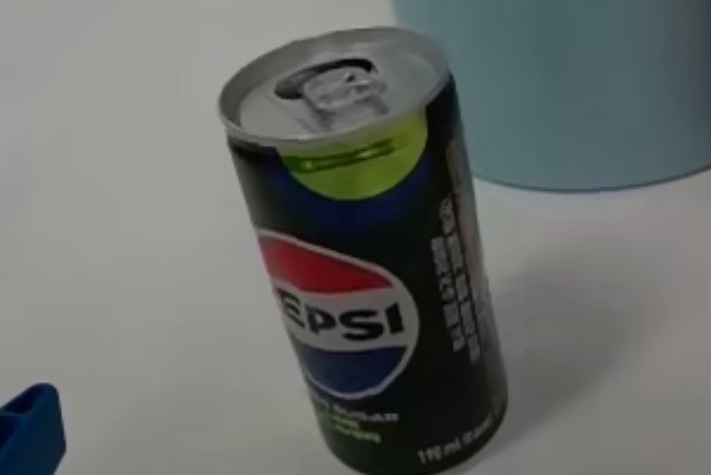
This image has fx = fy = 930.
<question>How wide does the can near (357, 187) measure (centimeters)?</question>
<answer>around 4.7 cm</answer>
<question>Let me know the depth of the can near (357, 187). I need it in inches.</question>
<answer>around 7.3 in</answer>
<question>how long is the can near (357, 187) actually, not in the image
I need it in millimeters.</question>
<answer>around 110 mm</answer>
